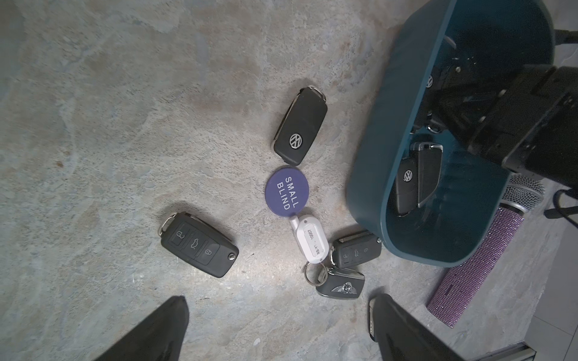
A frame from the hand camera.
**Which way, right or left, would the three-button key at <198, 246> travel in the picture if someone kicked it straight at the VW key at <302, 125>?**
right

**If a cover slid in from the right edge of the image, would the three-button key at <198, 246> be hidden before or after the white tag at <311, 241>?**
after

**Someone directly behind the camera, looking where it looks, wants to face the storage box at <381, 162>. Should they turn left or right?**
right

